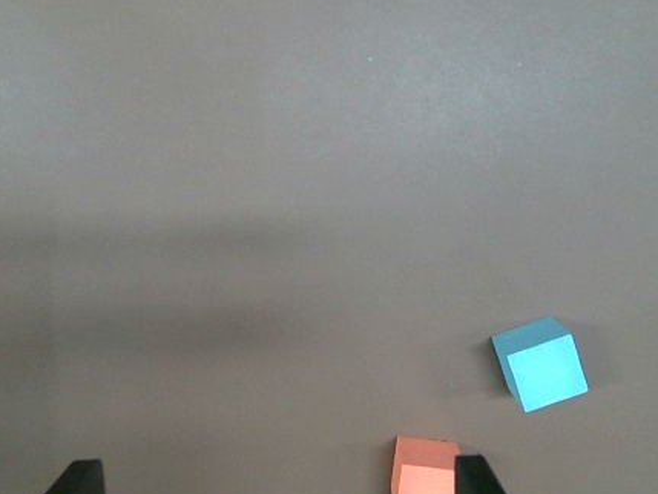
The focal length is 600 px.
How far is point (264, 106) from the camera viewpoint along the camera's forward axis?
1.828 feet

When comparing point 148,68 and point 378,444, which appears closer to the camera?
point 148,68

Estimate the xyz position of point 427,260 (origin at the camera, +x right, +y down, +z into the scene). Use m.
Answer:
(0.095, 0.013, 0.580)

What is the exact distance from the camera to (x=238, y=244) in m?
0.580

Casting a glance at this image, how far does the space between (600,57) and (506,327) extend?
0.268m

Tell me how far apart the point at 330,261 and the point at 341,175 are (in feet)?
0.276

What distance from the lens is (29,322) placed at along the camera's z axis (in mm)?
596

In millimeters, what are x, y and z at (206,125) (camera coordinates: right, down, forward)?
(-116, -116, 561)

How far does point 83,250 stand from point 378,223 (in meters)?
0.292

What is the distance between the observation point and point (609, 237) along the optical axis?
573mm

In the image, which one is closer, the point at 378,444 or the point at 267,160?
the point at 267,160

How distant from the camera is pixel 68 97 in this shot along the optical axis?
55.8cm

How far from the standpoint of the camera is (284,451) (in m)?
0.616

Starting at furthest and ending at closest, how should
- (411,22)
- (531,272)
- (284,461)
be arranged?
1. (284,461)
2. (531,272)
3. (411,22)

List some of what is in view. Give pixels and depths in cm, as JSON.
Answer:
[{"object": "orange block", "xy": [425, 480], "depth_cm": 56.3}, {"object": "blue block", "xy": [542, 365], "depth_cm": 54.2}]

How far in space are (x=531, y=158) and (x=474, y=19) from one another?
0.139 metres

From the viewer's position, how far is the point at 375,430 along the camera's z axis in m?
0.610

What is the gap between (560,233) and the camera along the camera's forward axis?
573mm
